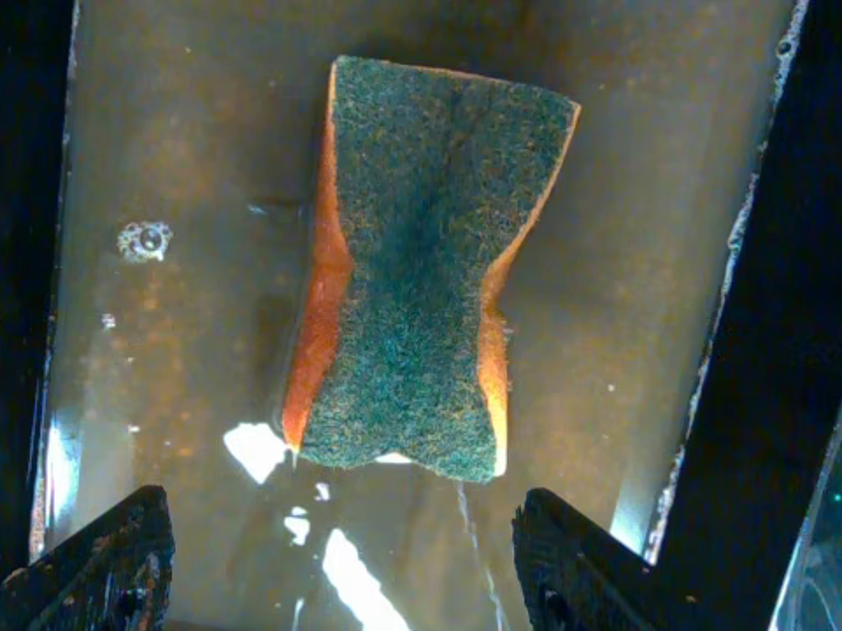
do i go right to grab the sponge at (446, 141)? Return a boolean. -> True
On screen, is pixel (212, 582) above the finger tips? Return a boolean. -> False.
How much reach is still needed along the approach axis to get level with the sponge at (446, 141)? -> I'd say 4.7 cm.
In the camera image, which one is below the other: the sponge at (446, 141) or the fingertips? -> In the camera image, the fingertips are below the sponge at (446, 141).
